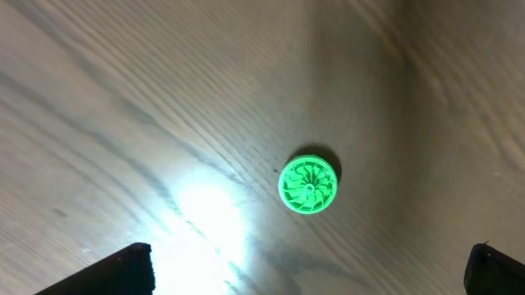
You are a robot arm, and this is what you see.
Operator: Do you know how wide the green toy at pixel [307, 182] is?
A: 5 cm
B: 3 cm
C: 9 cm
Robot: A
